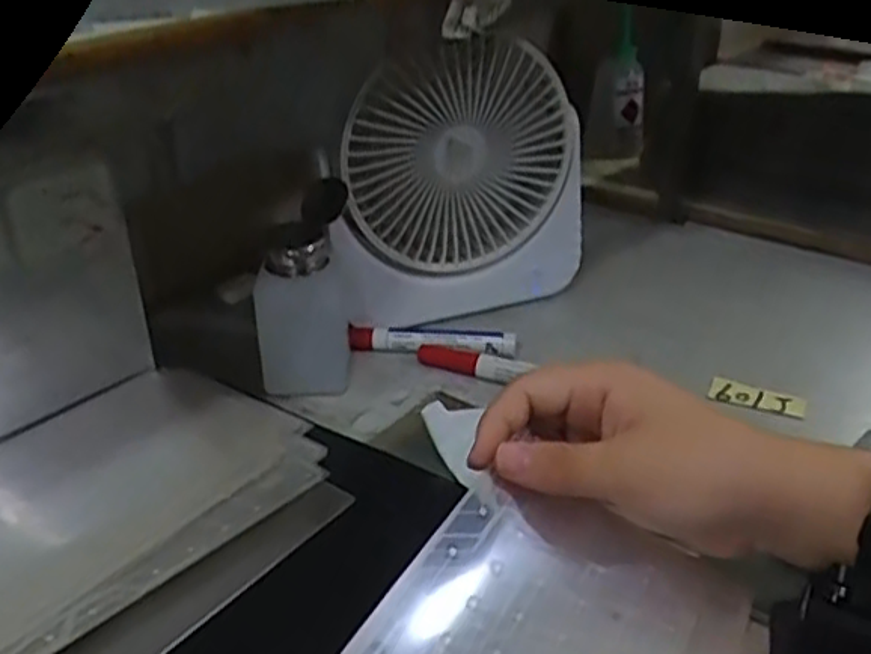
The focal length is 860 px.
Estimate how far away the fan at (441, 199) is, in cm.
58.8
